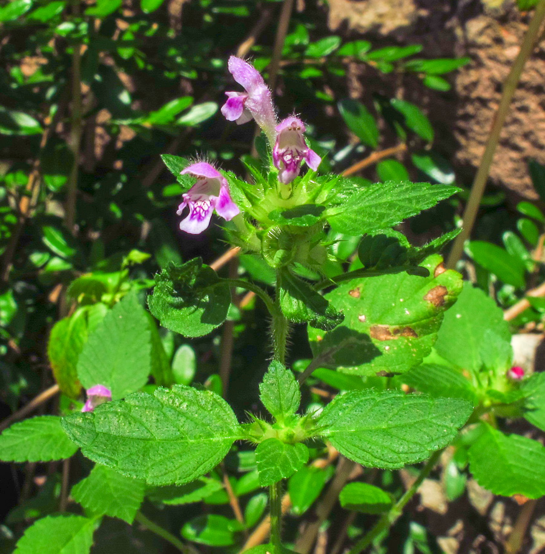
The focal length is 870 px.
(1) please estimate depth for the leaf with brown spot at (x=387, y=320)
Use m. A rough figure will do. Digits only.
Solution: 0.21
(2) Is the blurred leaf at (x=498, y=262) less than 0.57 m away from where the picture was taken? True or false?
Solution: true
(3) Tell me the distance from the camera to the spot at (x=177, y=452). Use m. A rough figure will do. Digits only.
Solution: 0.18
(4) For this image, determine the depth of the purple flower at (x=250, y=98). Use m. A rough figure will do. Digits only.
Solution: 0.20
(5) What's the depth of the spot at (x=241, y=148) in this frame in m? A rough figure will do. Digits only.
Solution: 0.34
